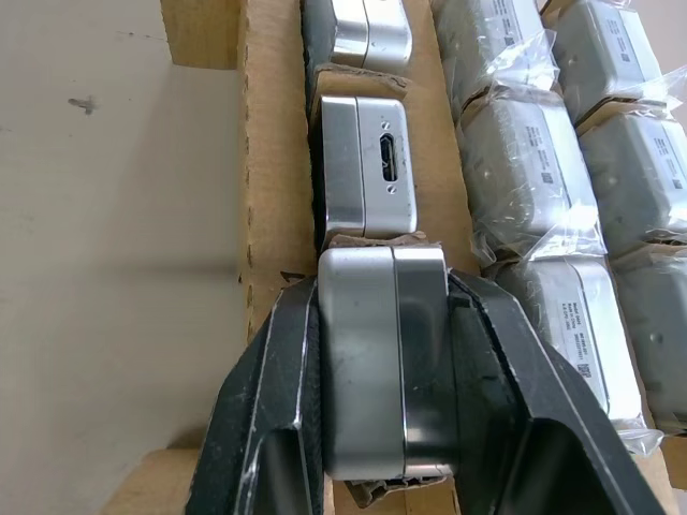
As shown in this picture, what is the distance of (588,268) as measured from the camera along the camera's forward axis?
0.105 metres

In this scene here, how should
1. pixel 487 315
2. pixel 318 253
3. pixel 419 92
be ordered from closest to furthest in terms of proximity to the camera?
pixel 487 315 → pixel 318 253 → pixel 419 92

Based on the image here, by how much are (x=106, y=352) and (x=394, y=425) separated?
0.088 meters

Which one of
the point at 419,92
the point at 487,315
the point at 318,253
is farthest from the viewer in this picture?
the point at 419,92

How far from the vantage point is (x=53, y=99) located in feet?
0.465

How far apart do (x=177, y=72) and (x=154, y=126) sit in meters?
0.025

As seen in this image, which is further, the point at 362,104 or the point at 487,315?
the point at 362,104

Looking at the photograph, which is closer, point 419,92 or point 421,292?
point 421,292

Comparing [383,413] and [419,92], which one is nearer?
[383,413]

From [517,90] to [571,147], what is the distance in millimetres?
22

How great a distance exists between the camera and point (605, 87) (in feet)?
0.423

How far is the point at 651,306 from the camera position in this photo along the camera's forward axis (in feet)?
0.355

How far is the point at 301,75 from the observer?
0.394ft

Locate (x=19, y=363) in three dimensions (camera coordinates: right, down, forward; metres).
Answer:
(-0.086, 0.029, 0.114)

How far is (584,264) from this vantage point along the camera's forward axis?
0.105 m

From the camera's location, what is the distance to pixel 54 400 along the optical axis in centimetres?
11.3

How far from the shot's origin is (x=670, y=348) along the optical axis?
0.104 meters

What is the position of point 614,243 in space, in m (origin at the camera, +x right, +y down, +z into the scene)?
(0.076, -0.003, 0.117)

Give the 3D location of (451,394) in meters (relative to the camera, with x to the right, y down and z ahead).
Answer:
(0.020, 0.024, 0.074)

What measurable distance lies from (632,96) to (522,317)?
102 mm

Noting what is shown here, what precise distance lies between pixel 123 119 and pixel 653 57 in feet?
0.567

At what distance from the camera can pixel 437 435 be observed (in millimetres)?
72

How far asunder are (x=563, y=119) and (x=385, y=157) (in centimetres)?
5.6
